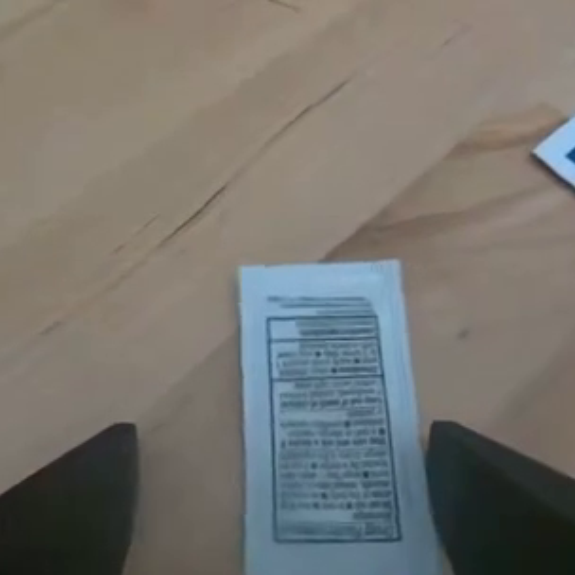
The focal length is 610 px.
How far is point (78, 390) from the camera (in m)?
0.12
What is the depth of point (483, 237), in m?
0.13
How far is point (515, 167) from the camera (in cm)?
13.5
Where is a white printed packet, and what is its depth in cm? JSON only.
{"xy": [337, 519], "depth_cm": 10.7}
